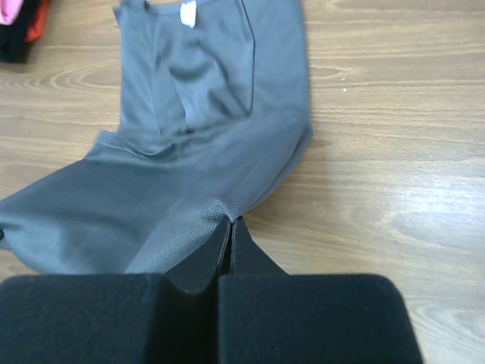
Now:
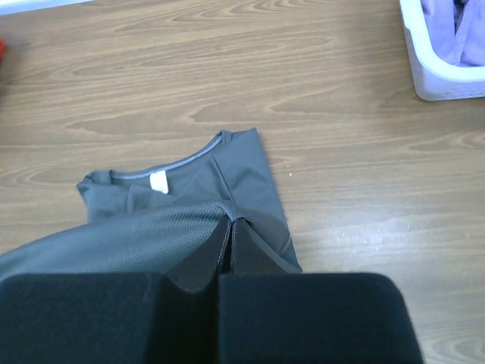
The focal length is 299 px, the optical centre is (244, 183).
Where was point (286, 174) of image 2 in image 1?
[338, 89]
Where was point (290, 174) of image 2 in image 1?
[344, 90]
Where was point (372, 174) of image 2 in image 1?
[458, 97]
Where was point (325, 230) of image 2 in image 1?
[375, 162]
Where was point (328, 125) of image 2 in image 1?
[408, 27]
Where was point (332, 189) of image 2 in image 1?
[395, 113]
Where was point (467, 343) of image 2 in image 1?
out of view
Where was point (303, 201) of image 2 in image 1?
[354, 124]
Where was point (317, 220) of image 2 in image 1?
[368, 149]
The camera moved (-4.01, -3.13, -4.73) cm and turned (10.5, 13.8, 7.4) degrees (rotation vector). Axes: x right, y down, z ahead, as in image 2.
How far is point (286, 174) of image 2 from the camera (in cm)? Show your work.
In image 1: (338, 89)
Lens distortion: small
With the camera's turn undone = (338, 89) rotated by (-10.5, -13.8, -7.4) degrees = (253, 143)
Parallax in x = 253 - 286 = -33 px
Pixels from centre = 253 - 244 = 9 px
Depth = (focal length × move right - pixels from centre × move ahead) / parallax = (299 × (-4.01) - 9 × (-4.73)) / (-33) = (-1198.99 - (-42.57)) / (-33) = -1156.42 / (-33) = 35.0 cm
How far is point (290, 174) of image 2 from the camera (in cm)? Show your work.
In image 1: (344, 90)
Lens distortion: small
With the camera's turn undone = (344, 90) rotated by (-10.5, -13.8, -7.4) degrees = (258, 144)
Parallax in x = 258 - 290 = -32 px
Pixels from centre = 258 - 244 = 14 px
Depth = (focal length × move right - pixels from centre × move ahead) / parallax = (299 × (-4.01) - 14 × (-4.73)) / (-32) = (-1198.99 - (-66.22)) / (-32) = -1132.77 / (-32) = 35.4 cm
